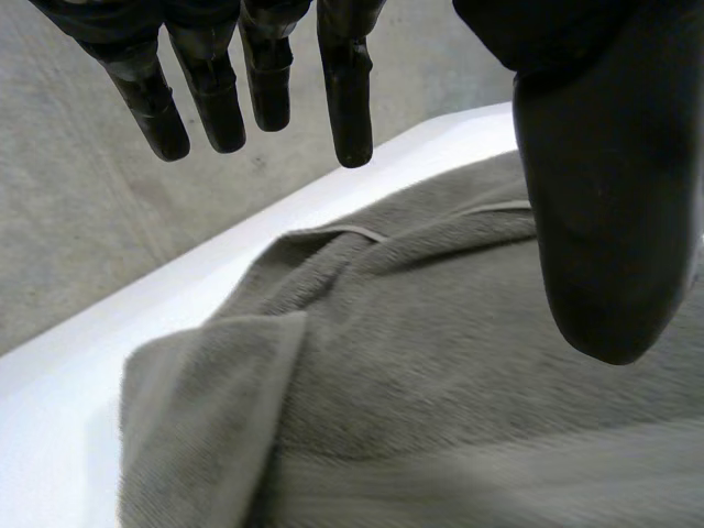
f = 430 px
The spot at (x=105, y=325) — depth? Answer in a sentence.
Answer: The camera is separated from the spot at (x=105, y=325) by 0.495m.
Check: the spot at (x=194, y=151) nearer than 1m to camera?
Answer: yes
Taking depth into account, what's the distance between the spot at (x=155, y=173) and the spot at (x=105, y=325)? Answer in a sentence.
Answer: Measured point to point, the spot at (x=155, y=173) and the spot at (x=105, y=325) are 0.232m apart.
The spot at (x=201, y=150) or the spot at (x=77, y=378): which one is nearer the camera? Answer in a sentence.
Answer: Of the spot at (x=201, y=150) and the spot at (x=77, y=378), the one in front from the camera's view is the spot at (x=77, y=378).
